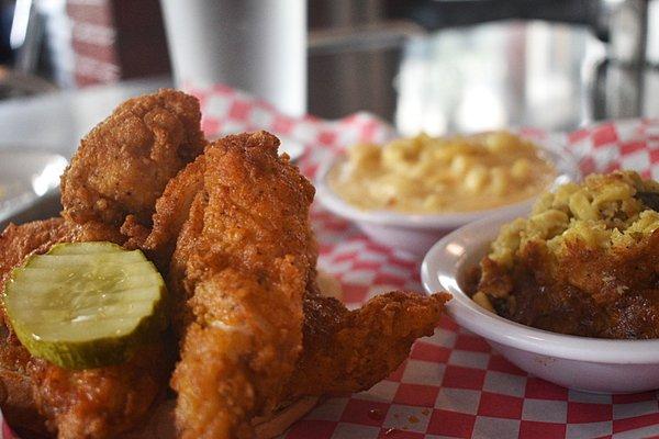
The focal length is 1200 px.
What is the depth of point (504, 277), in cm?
45.5
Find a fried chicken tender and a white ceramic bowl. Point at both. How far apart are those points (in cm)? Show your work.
Fried chicken tender: at (359, 340), depth ≈ 41.5 cm
White ceramic bowl: at (425, 224), depth ≈ 53.9 cm
Offset in the image plane ≈ 5.2 cm
Depth offset = 53.9 - 41.5 = 12.4 cm
Straight-line distance = √(offset in the image plane² + depth offset²) = √(5.2² + 12.4²) = 13.4 cm
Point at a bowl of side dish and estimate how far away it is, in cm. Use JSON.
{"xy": [438, 182], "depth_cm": 56.7}
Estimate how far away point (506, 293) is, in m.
0.454
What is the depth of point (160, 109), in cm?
44.8
